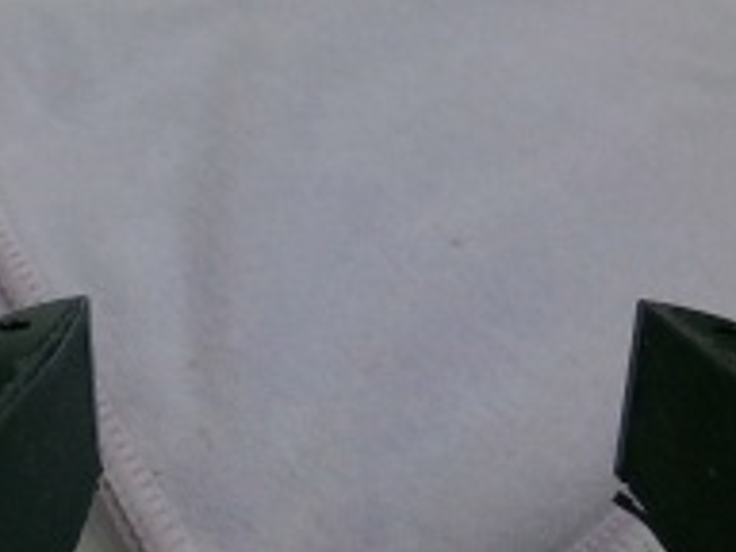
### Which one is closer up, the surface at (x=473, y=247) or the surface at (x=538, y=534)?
It's the surface at (x=538, y=534).

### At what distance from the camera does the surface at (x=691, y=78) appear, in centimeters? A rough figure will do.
The camera is 30 centimeters from the surface at (x=691, y=78).

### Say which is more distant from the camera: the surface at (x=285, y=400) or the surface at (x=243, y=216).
The surface at (x=243, y=216) is further away.

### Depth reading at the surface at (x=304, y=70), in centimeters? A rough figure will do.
It's roughly 23 centimeters from the lens.

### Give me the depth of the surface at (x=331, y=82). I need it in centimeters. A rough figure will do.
The camera is 23 centimeters from the surface at (x=331, y=82).

